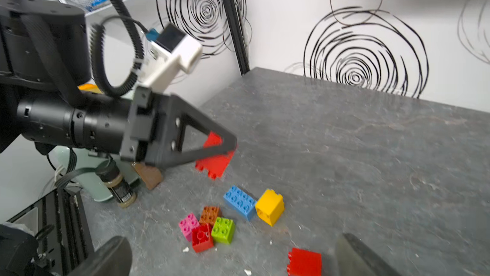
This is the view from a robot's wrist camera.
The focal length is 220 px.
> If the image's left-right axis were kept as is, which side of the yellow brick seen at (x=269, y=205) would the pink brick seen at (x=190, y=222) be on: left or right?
left
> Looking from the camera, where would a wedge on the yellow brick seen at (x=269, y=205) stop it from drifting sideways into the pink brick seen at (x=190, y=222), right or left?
left
